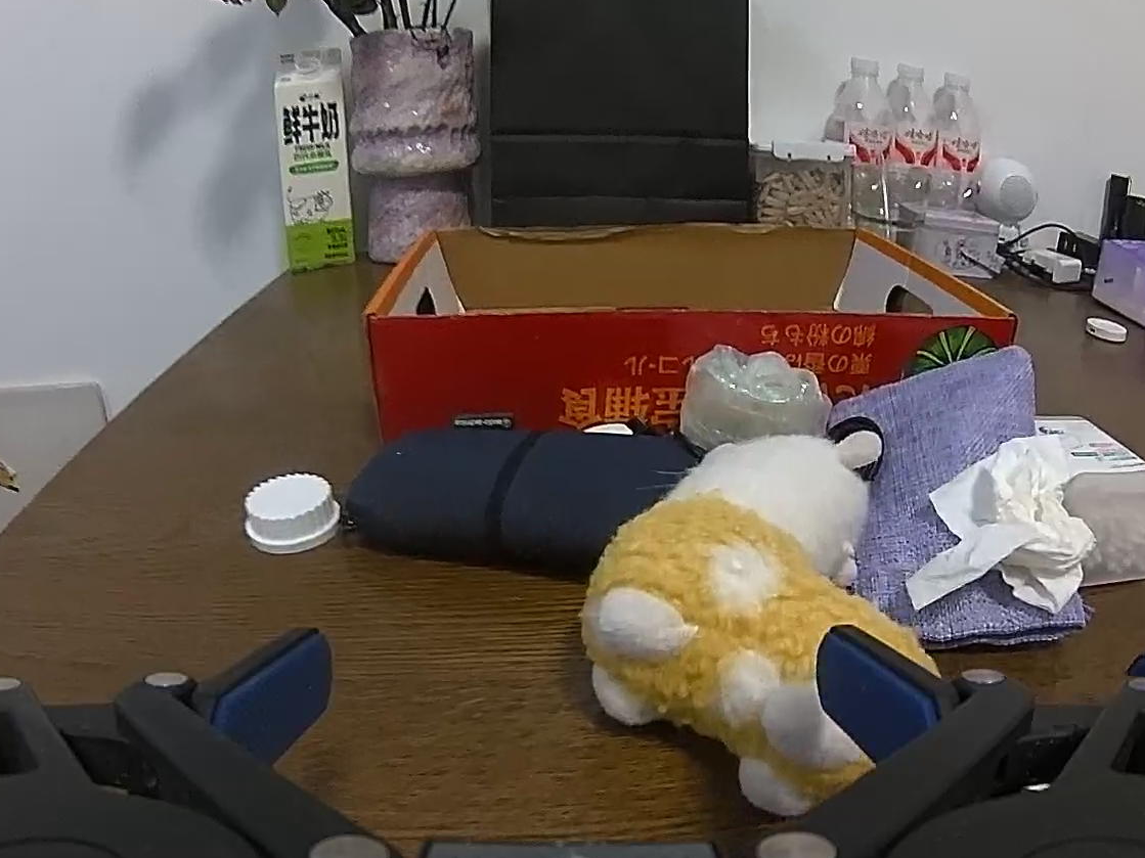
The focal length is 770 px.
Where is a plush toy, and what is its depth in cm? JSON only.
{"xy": [709, 611], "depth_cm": 18.8}
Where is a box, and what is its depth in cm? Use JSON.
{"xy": [543, 329], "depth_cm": 34.6}
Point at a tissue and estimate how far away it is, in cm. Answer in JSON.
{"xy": [1004, 504], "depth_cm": 23.6}
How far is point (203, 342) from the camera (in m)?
0.563
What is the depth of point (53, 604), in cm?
26.3
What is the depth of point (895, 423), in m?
0.304
